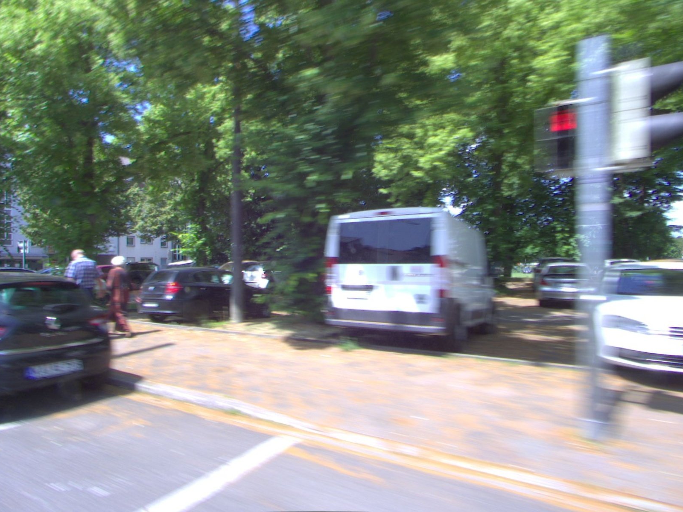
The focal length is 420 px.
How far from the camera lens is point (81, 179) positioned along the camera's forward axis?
490 inches

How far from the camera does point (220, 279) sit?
1115 cm

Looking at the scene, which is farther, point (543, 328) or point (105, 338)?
point (543, 328)

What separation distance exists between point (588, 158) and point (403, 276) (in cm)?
322

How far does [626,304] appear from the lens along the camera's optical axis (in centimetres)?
554

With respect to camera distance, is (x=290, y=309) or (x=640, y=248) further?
(x=640, y=248)

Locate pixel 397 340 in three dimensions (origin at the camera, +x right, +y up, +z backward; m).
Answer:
(1.09, -1.61, -8.33)

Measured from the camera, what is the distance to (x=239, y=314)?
10.5m

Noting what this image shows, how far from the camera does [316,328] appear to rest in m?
8.49

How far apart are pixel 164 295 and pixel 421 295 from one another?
655 cm

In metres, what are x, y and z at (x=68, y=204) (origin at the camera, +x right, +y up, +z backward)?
(-8.36, 1.51, -12.37)

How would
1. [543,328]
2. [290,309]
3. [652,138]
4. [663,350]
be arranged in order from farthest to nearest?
[543,328] > [290,309] > [663,350] > [652,138]

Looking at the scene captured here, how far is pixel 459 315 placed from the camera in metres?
6.84

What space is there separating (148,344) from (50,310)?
333cm

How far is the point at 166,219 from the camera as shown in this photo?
40303 mm

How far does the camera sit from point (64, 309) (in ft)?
14.5

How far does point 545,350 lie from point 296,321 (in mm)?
5393

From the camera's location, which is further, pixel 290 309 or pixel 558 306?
pixel 558 306

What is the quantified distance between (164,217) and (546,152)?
41.2 m

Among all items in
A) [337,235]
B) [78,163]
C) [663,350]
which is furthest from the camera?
[78,163]

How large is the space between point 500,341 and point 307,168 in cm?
503

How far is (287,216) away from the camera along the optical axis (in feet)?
25.8

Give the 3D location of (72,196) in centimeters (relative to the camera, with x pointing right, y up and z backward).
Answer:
(-845, 181, -1269)
